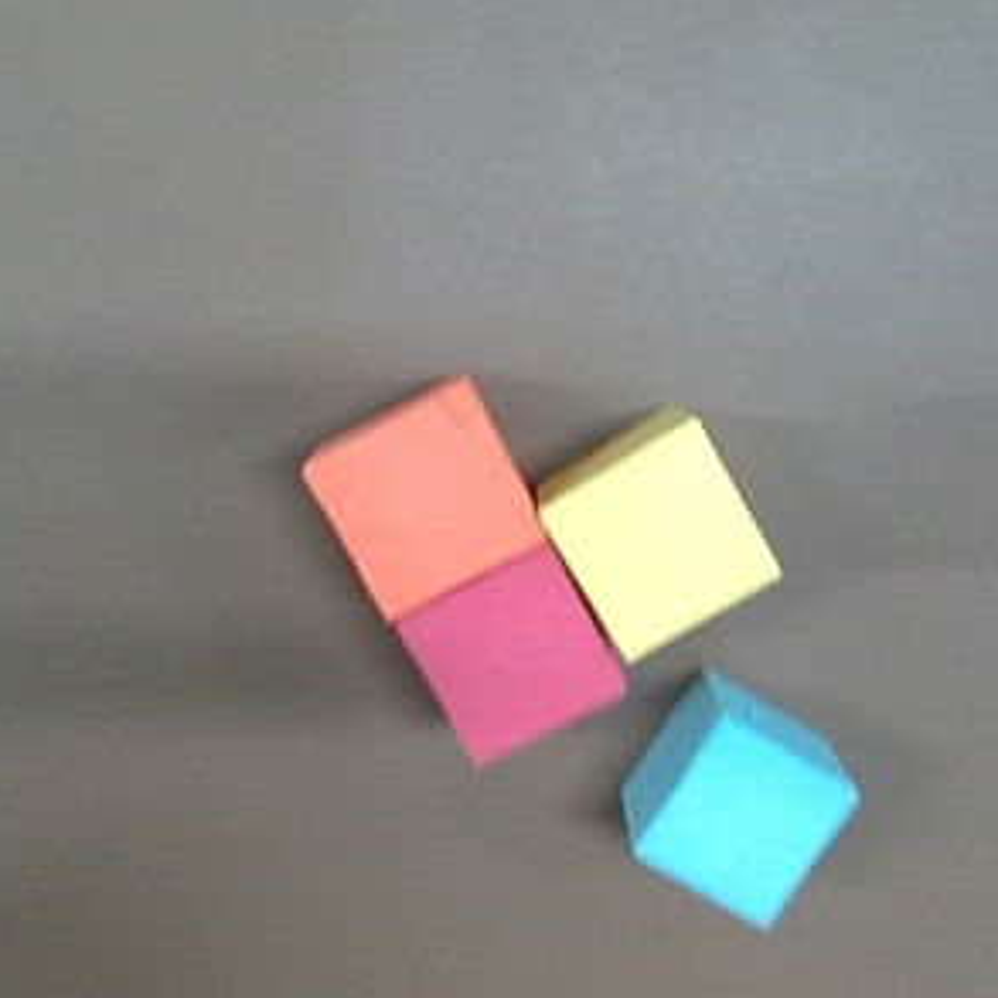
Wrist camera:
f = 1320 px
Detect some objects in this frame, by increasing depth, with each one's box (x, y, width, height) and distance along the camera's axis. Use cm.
- orange cube: [303, 375, 242, 248], 43.9 cm
- yellow cube: [538, 409, 242, 255], 43.9 cm
- pink cube: [399, 548, 228, 218], 45.4 cm
- blue cube: [623, 671, 239, 259], 46.8 cm

